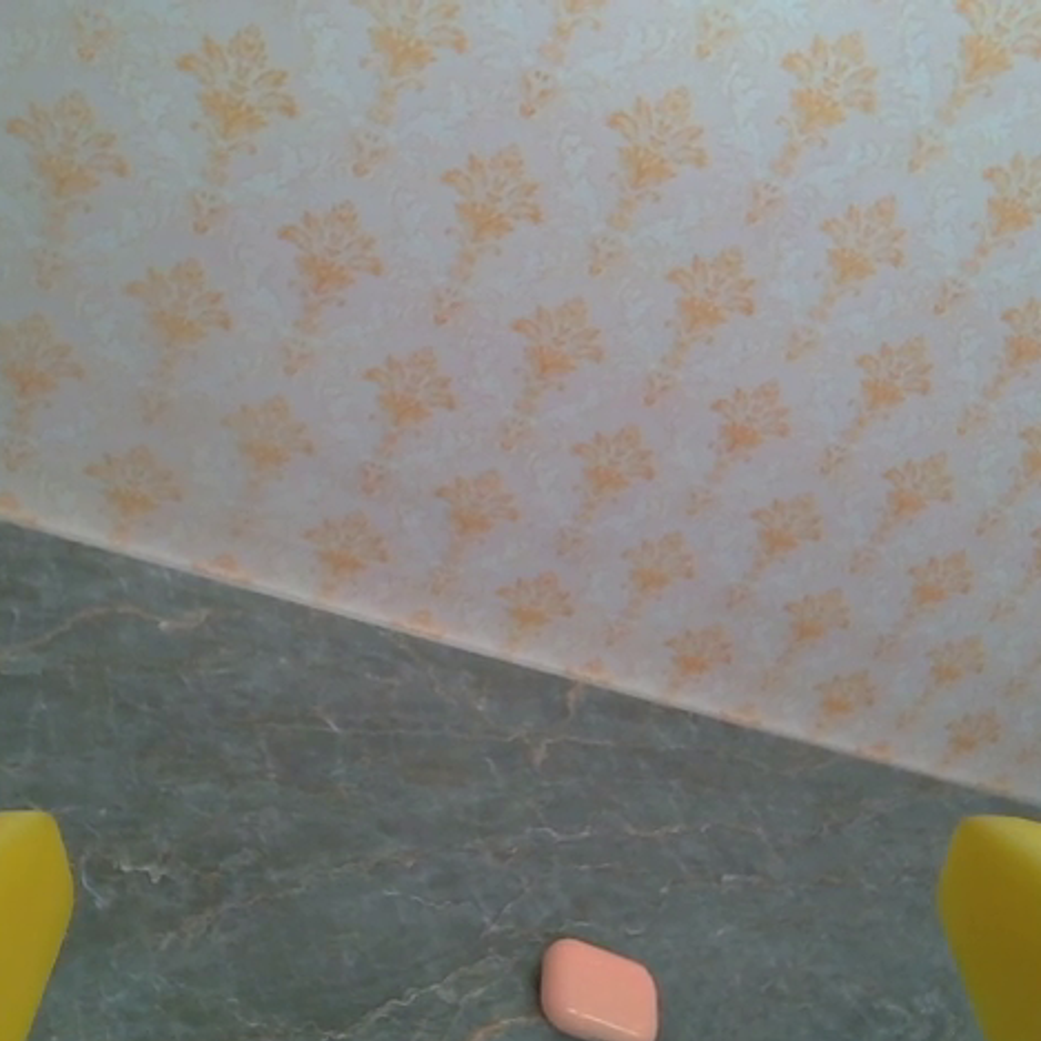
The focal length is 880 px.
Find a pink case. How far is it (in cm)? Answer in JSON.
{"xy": [595, 993], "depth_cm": 41.4}
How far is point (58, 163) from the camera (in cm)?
45.5
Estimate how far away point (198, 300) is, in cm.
50.0
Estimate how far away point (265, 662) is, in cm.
52.8
